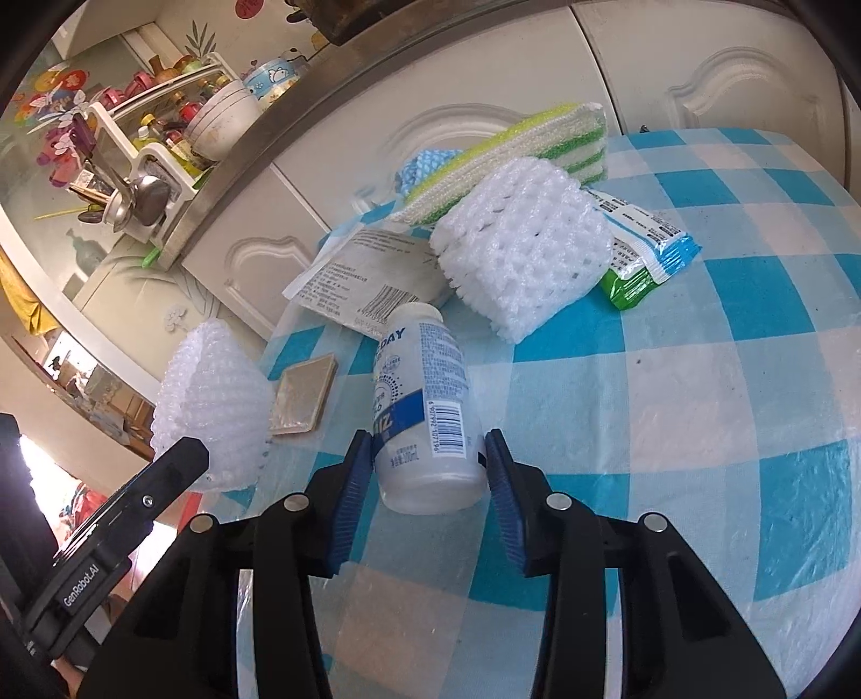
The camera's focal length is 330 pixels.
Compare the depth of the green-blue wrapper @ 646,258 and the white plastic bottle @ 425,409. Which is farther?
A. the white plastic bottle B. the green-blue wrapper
B

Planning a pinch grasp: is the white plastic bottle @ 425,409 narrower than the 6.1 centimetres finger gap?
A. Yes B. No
A

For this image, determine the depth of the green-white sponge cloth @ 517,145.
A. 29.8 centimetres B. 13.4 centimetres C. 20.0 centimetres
B

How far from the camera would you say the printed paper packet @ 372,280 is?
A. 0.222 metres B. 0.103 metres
A

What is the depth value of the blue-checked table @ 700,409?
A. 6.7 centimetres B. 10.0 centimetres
B

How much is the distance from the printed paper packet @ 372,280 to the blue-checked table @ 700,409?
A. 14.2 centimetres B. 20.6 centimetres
B

